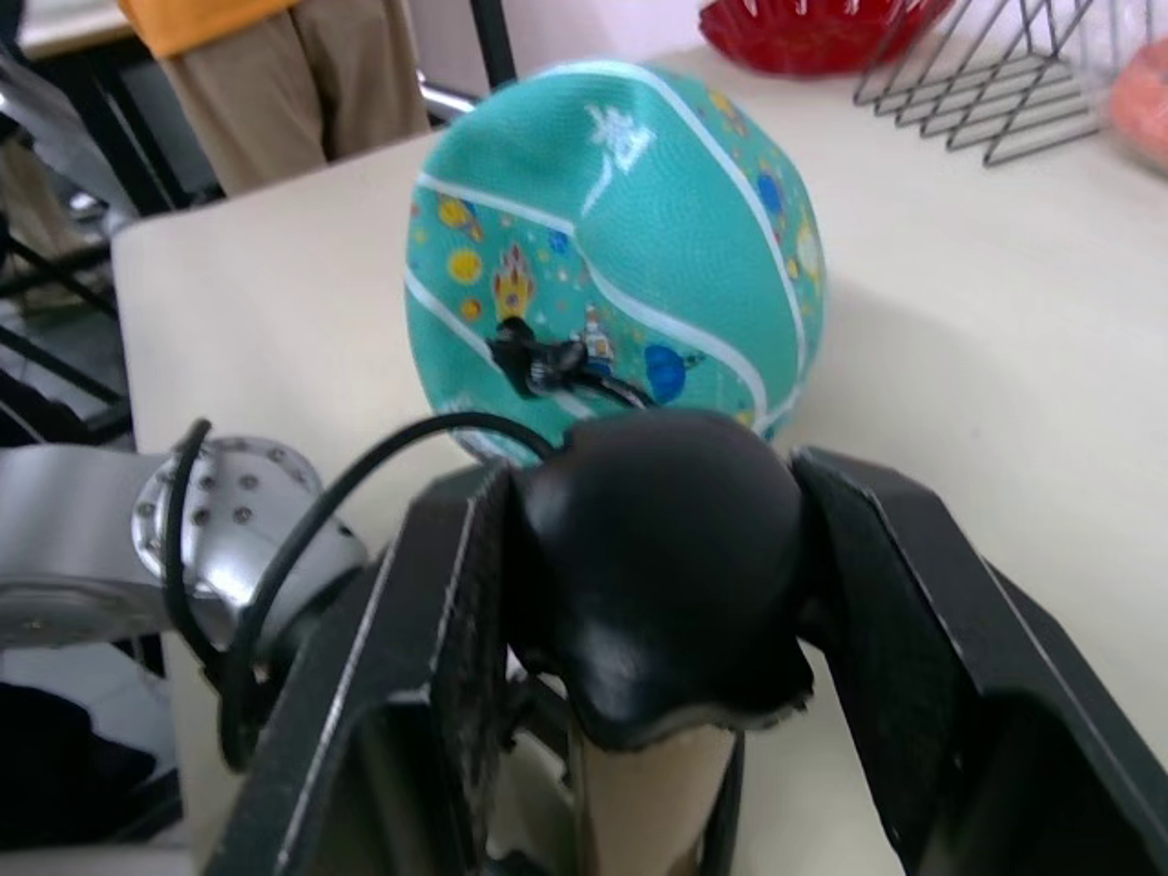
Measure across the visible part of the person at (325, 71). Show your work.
True size ≈ 35.4 cm
Edge pixels: (177, 98), (414, 55)
Size in pixels = sqrt((414 - 177)^2 + (98 - 55)^2) = 241 px
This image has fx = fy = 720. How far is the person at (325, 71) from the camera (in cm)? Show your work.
Distance from the camera = focal length * true size / size in pixels = 720 * 35.4 / 241 = 105.8 cm
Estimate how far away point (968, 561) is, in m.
0.066
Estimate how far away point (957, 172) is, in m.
0.481
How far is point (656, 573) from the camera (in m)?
0.077
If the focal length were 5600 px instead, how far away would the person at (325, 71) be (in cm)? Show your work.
Distance from the camera = focal length * true size / size in pixels = 5600 * 35.4 / 241 = 822.6 cm
